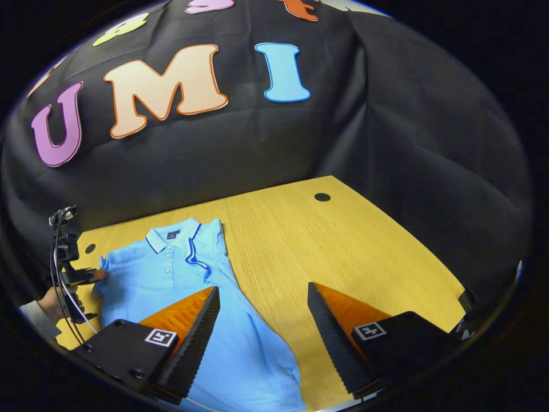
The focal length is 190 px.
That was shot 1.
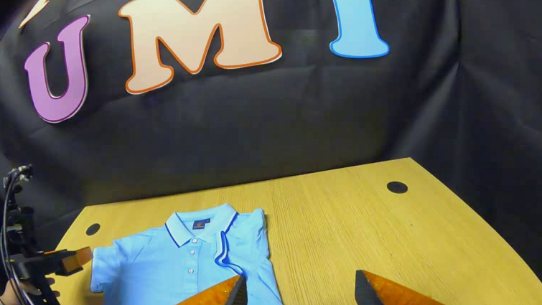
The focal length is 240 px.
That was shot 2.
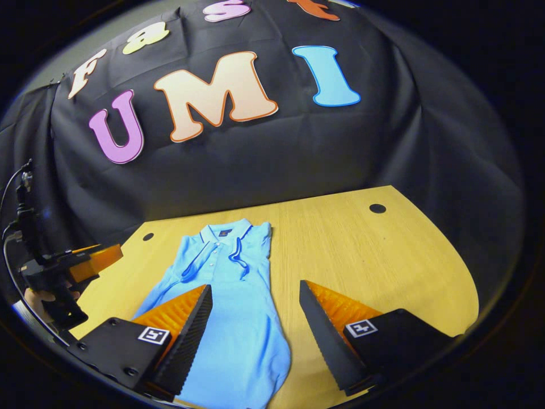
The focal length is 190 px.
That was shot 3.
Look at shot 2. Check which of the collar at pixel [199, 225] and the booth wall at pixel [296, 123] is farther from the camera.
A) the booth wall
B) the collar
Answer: A) the booth wall
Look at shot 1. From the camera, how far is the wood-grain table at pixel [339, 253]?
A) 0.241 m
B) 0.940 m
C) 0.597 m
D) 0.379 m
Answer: D) 0.379 m
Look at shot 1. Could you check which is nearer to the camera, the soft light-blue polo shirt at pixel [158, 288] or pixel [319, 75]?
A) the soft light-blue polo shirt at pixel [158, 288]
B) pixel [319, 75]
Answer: A) the soft light-blue polo shirt at pixel [158, 288]
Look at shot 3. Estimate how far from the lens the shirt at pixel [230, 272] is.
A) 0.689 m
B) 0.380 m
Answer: B) 0.380 m
